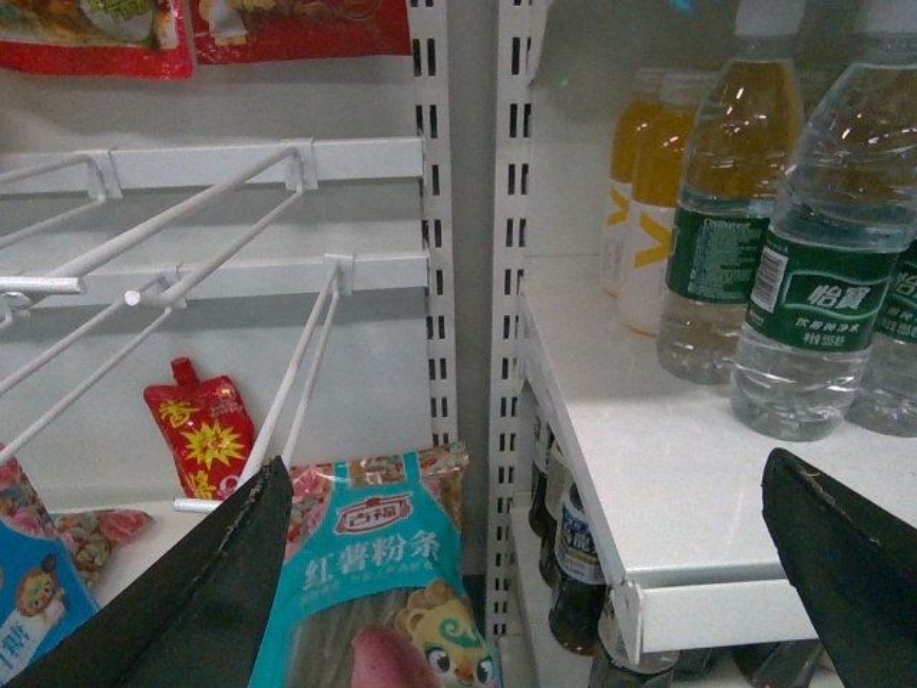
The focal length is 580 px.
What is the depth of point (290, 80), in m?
0.443
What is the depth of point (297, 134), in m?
0.461
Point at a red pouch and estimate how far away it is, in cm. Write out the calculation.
Pixel: (201, 430)
Edges: (166, 443), (245, 409)
Apparent size = sqrt((245 - 166)^2 + (443 - 409)^2) = 86 px
Real size: about 8.9 cm
Distance from the camera = focal length * real size / apparent size = 580 * 8.9 / 86 = 60.0 cm
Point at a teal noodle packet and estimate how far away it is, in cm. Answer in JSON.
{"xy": [380, 574], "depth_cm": 49.2}
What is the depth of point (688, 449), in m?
0.329
